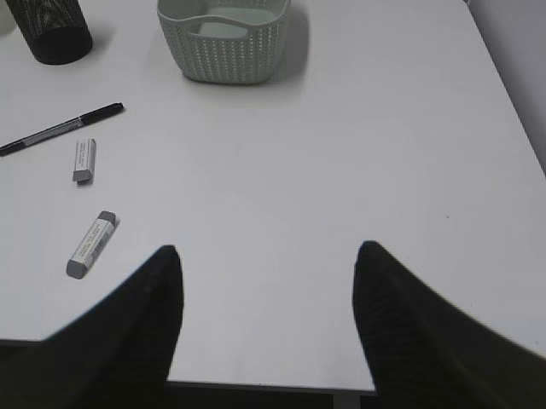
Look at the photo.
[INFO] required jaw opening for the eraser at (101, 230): 1.9 cm
